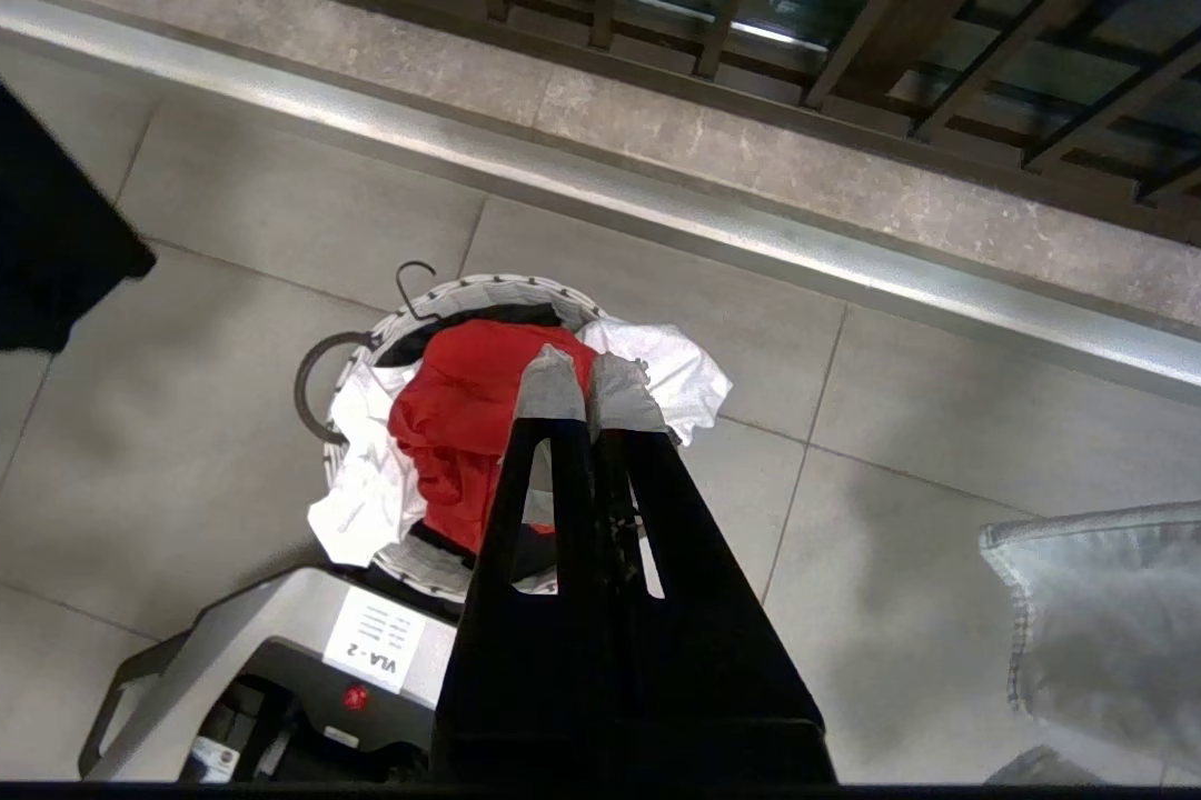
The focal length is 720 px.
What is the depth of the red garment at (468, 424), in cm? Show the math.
Actual span ~ 20.9 cm
Edge pixels: (421, 494), (536, 326)
Span in the image = sqrt((536 - 421)**2 + (494 - 326)**2) = 204 px
Depth = focal length * actual span / span in the image = 720 * 20.9 / 204 = 73.8 cm
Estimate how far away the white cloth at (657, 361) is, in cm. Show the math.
Actual span ~ 15.1 cm
Edge pixels: (616, 319), (714, 419)
Span in the image = sqrt((714 - 616)**2 + (419 - 319)**2) = 140 px
Depth = focal length * actual span / span in the image = 720 * 15.1 / 140 = 77.7 cm
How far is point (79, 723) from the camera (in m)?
1.097
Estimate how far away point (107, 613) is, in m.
1.118
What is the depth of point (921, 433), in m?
1.095
